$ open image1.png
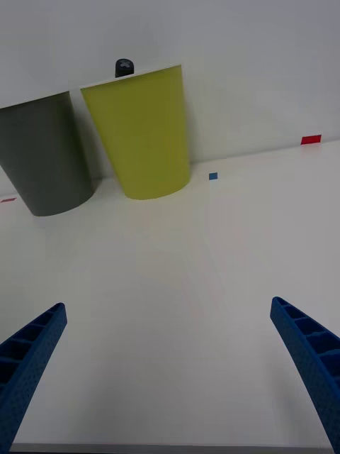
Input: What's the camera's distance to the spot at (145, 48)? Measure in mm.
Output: 582 mm.
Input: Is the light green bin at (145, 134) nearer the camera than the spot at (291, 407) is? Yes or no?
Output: No.
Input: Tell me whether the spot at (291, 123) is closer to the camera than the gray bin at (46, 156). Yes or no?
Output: No.
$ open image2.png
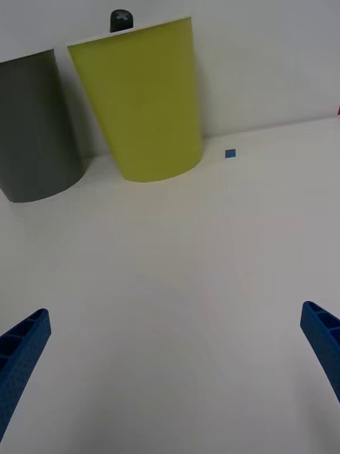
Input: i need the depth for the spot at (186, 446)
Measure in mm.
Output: 222 mm.
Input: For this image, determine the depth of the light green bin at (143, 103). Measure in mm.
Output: 502 mm.
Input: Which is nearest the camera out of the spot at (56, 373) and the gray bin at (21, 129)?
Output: The spot at (56, 373).
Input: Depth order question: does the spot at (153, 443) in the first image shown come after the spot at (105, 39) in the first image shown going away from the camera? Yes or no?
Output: No.
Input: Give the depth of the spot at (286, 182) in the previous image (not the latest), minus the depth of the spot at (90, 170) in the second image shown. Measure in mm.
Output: -176 mm.
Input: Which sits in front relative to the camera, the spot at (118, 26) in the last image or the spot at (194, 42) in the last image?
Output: The spot at (118, 26) in the last image.
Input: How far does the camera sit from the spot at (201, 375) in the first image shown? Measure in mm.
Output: 242 mm.
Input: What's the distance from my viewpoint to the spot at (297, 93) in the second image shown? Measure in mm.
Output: 649 mm.
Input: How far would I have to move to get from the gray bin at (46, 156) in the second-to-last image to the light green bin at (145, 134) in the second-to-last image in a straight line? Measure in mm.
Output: 206 mm.
